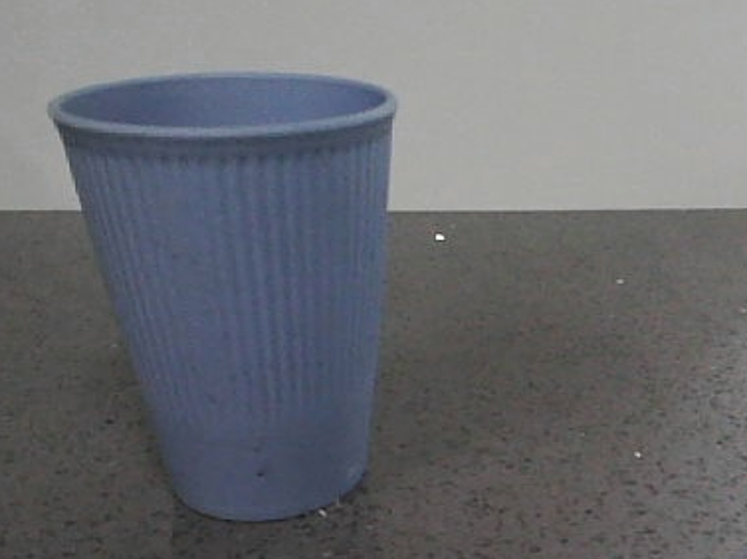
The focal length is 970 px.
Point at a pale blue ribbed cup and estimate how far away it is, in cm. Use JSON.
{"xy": [232, 294], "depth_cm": 21.9}
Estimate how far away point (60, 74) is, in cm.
50.4
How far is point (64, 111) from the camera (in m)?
0.236
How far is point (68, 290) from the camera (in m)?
0.429
